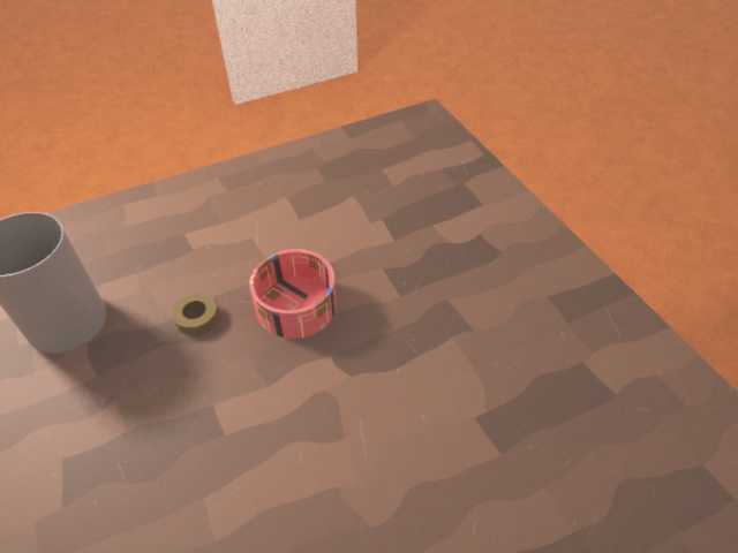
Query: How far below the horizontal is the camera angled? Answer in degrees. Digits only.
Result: 49
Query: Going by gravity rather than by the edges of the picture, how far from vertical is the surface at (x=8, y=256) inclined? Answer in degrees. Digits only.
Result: 0
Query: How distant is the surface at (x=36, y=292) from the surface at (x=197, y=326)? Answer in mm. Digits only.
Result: 192
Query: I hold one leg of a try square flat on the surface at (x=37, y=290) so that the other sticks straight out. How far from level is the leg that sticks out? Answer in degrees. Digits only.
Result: 0
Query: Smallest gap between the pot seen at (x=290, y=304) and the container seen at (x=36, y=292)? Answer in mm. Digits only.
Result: 206
